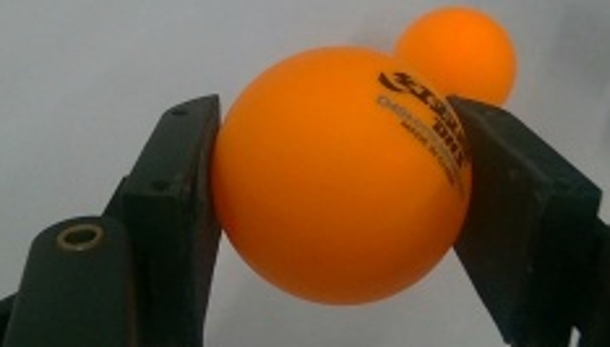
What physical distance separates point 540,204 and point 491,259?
0.017 meters

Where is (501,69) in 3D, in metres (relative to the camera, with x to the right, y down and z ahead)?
(0.060, -0.032, 0.175)

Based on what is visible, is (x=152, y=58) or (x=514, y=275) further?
(x=152, y=58)

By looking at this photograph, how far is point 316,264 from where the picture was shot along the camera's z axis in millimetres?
85

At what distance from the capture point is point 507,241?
8.4cm

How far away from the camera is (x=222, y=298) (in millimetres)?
157

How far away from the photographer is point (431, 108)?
3.46 inches

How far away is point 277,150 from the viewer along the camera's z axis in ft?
0.271

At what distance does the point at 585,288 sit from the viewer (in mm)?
79

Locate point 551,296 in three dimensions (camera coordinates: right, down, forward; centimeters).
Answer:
(3.3, 1.7, 8.0)

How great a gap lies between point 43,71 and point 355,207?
13.0 cm

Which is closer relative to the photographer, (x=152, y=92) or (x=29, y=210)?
(x=29, y=210)

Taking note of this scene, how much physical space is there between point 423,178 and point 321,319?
0.090 m

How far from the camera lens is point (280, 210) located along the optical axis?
3.27 inches

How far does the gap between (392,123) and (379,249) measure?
0.018m

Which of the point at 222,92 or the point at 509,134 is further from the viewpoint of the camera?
the point at 222,92

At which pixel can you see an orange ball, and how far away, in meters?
(334,176), 0.080 meters

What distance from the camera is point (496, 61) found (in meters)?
0.174
